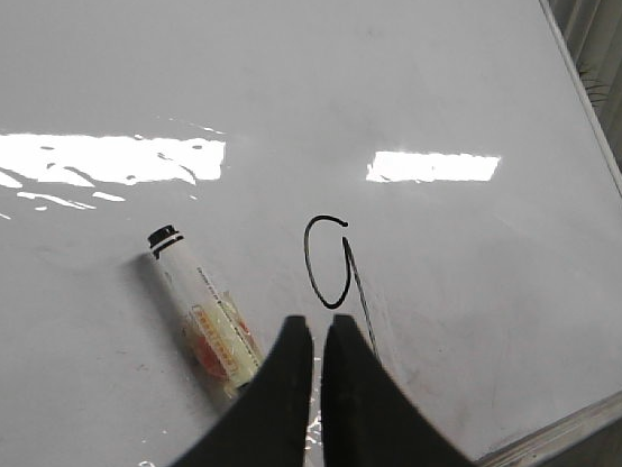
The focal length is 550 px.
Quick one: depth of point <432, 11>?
52.0 cm
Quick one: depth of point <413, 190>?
41.5 cm
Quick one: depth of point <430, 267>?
39.7 cm
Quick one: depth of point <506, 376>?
41.0 cm
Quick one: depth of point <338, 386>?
8.8 cm
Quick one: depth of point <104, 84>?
28.2 cm
